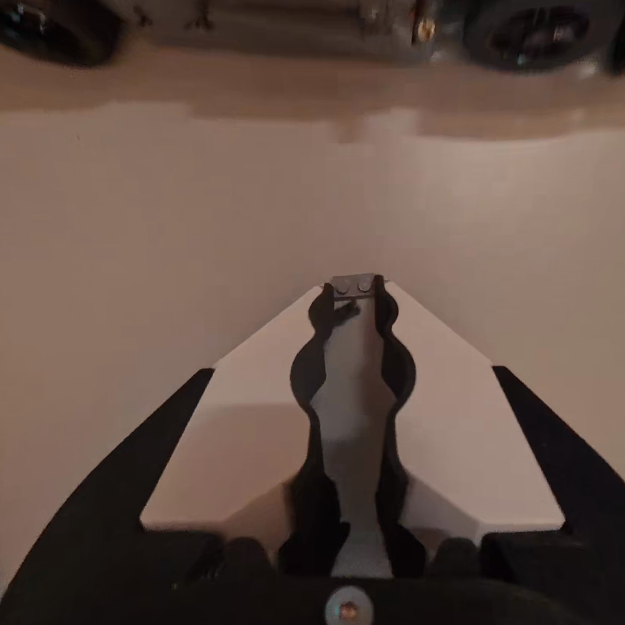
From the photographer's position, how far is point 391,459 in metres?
0.073

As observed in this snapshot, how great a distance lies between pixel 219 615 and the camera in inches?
1.94

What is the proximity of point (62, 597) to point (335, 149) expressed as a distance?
144 mm

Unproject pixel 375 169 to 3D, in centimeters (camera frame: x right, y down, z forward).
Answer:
(2.4, -5.2, 15.2)

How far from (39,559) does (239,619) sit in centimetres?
3.2

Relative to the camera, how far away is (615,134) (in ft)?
0.440

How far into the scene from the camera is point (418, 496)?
6.6cm

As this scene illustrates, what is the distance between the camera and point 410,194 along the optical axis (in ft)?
0.491

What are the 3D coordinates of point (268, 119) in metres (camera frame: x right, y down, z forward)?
(-0.015, -0.071, 0.159)

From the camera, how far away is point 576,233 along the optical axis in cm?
13.8

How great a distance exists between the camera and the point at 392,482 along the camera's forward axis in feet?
0.237

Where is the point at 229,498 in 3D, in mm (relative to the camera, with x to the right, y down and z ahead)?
(-13, 30, 67)

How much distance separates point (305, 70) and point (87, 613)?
163 mm

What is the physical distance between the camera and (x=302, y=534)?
163mm

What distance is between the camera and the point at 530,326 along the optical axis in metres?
0.143
